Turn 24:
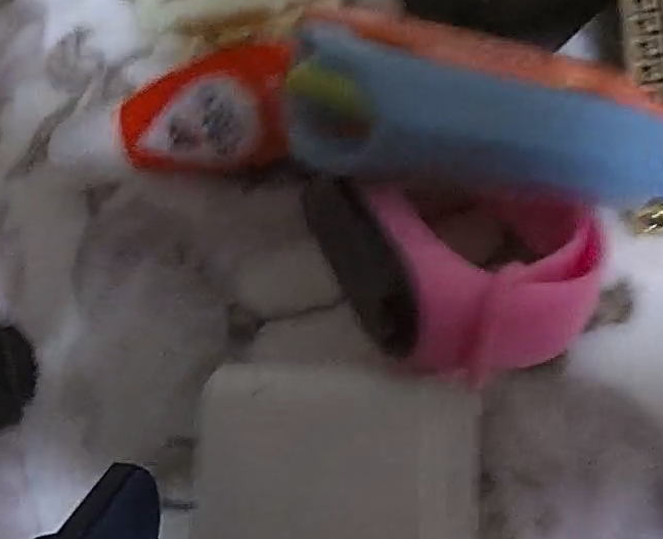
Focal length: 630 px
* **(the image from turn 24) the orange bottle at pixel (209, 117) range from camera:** 131 millimetres
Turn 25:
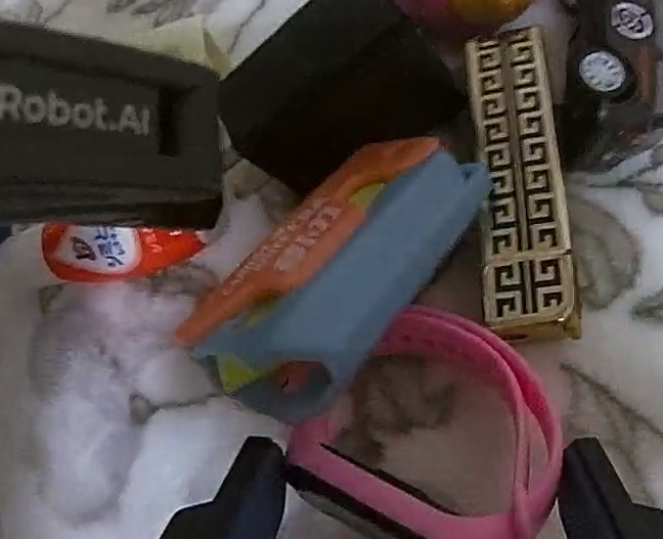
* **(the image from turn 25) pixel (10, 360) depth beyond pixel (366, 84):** 44 millimetres
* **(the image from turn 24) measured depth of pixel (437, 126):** 88 millimetres
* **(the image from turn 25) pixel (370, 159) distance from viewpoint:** 141 millimetres
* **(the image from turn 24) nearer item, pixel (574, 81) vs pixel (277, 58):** pixel (574, 81)
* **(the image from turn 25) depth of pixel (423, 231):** 123 millimetres
